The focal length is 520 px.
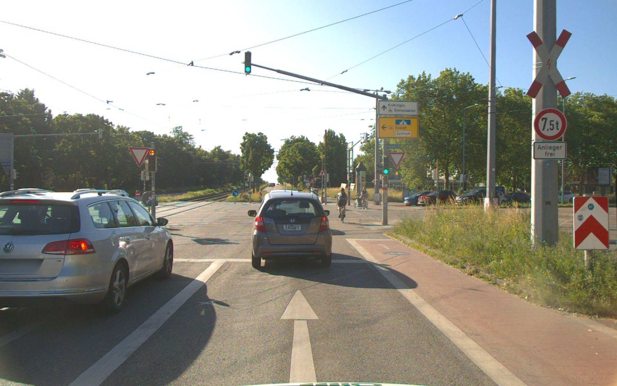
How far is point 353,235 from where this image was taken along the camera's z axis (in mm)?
18698

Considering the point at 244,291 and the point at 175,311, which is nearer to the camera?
the point at 175,311

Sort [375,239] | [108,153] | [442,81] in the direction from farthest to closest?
[108,153], [442,81], [375,239]

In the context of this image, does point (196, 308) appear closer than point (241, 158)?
Yes

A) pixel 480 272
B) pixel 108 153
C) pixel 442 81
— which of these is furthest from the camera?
pixel 108 153

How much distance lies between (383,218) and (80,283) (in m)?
25.9

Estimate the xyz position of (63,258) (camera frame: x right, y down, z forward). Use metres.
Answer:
(-2.76, 0.72, 5.71)

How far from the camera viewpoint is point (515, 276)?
9.04 m

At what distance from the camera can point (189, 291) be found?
26.8ft

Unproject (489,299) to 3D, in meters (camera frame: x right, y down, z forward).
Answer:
(2.67, 1.59, 7.87)

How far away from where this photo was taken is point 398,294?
26.5 ft

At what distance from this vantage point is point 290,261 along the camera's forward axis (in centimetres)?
1035

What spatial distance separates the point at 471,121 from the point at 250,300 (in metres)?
67.7

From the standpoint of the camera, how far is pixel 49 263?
5673 mm

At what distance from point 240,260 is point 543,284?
6.47 meters

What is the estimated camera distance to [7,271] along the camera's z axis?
5664mm

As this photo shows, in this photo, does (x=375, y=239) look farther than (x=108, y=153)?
No

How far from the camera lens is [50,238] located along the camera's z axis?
5711mm

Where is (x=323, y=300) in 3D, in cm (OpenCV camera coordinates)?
(14, 155, 763)

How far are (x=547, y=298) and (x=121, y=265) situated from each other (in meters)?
5.93

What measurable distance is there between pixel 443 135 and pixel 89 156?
53.0 m

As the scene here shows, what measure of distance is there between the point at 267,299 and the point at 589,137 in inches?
3339

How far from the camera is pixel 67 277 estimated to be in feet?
18.4
